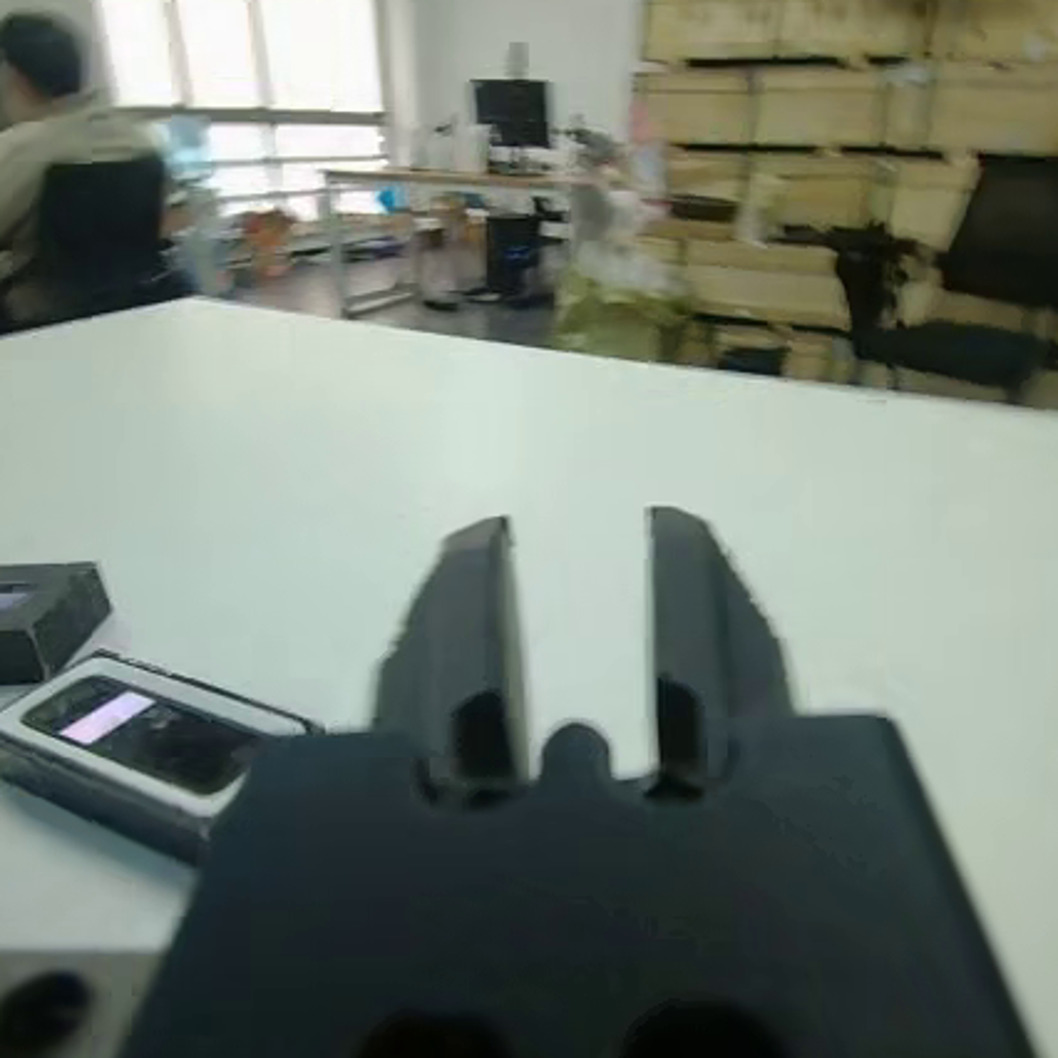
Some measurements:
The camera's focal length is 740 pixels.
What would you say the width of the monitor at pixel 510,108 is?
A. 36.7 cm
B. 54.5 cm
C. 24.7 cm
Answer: A. 36.7 cm
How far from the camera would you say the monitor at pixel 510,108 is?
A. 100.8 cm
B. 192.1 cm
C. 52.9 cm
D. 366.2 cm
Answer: D. 366.2 cm
